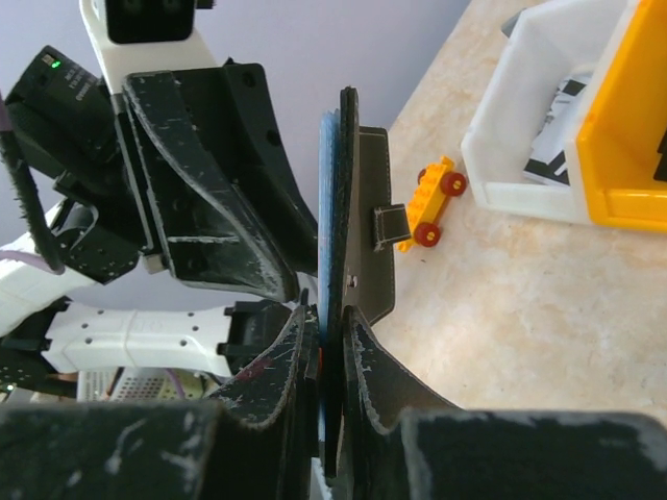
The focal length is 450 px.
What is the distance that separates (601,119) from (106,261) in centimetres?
36.2

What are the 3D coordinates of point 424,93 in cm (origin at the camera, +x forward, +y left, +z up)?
(66.4, -13.5, 23.2)

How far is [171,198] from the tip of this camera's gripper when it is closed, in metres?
0.11

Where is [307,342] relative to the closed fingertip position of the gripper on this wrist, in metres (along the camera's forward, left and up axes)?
(-0.041, 0.005, -0.001)

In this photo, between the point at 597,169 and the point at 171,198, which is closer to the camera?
the point at 171,198

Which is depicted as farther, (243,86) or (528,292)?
(528,292)

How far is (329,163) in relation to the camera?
11.6 cm

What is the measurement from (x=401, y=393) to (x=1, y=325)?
0.48 meters

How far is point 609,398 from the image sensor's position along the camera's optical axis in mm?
296

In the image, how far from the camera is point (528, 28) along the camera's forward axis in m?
0.40

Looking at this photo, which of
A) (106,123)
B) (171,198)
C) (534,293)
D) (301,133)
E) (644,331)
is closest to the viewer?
(171,198)

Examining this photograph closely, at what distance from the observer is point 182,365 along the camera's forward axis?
500 mm

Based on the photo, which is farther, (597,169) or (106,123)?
(597,169)

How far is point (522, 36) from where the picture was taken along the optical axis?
0.41 meters

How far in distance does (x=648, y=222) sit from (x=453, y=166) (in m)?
0.27

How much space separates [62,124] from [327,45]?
514 mm

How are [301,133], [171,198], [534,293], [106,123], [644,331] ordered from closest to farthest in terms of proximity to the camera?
[171,198] < [106,123] < [644,331] < [534,293] < [301,133]

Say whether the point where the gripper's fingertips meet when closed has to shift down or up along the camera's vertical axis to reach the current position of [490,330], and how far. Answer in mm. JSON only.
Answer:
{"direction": "down", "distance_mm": 51}

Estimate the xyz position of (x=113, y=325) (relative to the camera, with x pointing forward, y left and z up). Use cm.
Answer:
(49.1, 23.9, -8.2)

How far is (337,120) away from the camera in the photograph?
0.390 ft

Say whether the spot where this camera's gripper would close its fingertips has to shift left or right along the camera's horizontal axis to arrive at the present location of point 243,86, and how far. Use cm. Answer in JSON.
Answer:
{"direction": "left", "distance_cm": 4.4}

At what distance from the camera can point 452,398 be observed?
405 millimetres

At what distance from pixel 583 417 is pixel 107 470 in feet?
0.11

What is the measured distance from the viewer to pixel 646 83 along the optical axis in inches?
12.17

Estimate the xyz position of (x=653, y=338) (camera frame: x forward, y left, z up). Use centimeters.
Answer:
(28.9, -21.1, -5.8)

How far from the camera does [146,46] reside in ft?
0.72

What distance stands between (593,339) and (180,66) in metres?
0.32
